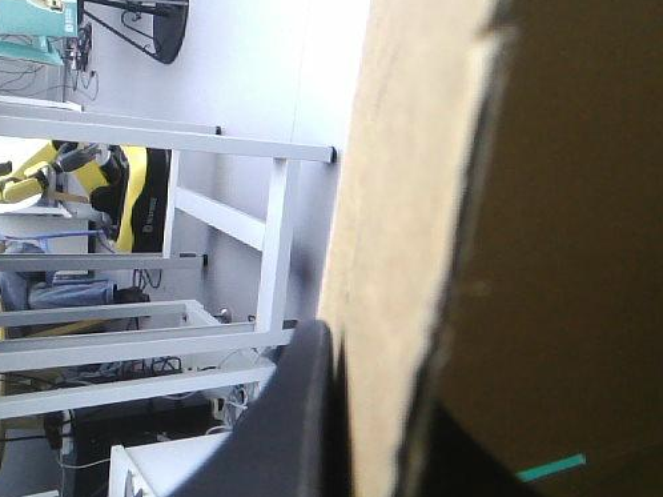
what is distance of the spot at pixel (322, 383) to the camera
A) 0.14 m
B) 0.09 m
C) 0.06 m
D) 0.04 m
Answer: B) 0.09 m
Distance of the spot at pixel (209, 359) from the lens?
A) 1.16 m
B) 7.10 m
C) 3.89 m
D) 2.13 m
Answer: D) 2.13 m
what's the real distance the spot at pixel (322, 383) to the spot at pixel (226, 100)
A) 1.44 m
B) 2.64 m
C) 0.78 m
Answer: B) 2.64 m
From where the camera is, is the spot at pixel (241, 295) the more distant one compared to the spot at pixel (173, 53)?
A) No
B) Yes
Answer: A) No
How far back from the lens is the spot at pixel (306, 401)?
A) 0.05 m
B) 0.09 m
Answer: B) 0.09 m
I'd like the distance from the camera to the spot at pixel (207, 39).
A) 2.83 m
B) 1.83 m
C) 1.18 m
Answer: A) 2.83 m
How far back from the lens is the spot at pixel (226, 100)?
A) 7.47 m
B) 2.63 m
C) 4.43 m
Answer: B) 2.63 m
